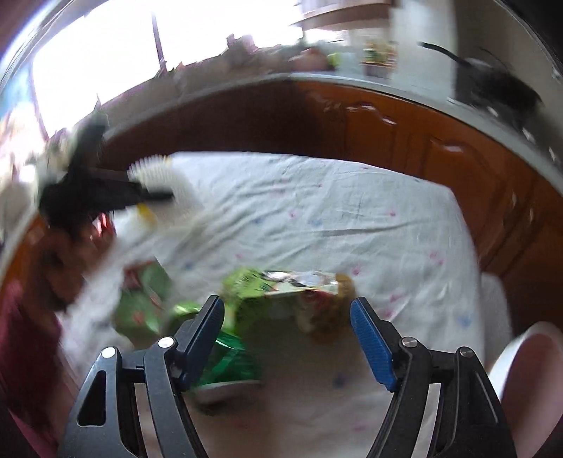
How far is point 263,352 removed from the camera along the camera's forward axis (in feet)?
0.530

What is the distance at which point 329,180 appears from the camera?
0.318 m

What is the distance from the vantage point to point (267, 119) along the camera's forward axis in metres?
1.196

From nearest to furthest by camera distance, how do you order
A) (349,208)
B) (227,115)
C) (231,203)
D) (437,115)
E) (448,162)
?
(349,208) < (231,203) < (437,115) < (448,162) < (227,115)

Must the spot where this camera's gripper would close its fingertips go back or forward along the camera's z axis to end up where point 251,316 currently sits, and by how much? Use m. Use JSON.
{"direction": "forward", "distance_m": 0.027}

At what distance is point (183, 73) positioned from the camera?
1.079 meters

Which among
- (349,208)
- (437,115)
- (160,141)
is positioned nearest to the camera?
(349,208)

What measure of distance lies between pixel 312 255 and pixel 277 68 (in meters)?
1.699

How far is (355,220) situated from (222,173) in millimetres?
257

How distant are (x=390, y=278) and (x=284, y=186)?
20.3 centimetres

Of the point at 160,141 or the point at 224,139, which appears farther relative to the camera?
the point at 224,139

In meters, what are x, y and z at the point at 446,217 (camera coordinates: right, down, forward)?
(0.214, -0.033, 0.231)

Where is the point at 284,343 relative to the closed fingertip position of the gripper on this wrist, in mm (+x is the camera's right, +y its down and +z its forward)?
(-2, 47, 36)

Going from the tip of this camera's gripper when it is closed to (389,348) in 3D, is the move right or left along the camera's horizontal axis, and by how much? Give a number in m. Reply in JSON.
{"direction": "right", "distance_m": 0.038}

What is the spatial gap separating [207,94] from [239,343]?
1305mm

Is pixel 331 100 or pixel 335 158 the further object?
pixel 335 158

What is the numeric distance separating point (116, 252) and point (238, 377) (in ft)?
0.962

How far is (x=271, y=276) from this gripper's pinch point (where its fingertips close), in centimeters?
6.1

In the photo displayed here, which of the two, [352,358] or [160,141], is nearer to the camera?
[352,358]

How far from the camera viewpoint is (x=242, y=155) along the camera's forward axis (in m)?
0.425

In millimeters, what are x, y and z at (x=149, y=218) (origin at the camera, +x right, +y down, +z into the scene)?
(-230, -39, 314)

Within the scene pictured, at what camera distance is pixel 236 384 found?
0.355 feet

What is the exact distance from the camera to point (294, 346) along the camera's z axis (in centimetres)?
16.3

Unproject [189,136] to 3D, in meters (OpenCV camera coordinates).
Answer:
(-0.563, -0.613, 1.073)

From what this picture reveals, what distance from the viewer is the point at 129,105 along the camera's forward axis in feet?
3.466

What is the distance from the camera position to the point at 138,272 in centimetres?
19.7

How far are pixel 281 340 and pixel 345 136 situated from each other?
0.989 m
